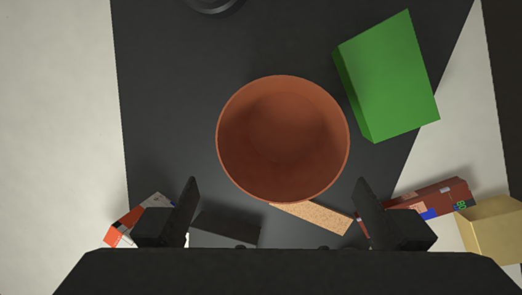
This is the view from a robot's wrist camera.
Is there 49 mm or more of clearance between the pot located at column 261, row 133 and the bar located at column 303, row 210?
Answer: no
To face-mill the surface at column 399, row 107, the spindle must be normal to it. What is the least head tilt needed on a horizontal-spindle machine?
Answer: roughly 90°
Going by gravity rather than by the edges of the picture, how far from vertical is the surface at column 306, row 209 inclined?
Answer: roughly 90°
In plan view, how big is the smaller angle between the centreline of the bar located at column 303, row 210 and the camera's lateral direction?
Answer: roughly 20°
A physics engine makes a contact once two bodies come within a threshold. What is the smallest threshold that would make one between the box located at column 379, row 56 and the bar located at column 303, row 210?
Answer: roughly 108 mm
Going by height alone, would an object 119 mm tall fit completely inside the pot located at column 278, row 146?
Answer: no
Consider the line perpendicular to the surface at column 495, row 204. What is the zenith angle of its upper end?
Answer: roughly 90°
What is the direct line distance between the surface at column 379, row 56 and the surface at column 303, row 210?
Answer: roughly 202 mm
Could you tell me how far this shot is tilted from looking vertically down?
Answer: roughly 20°
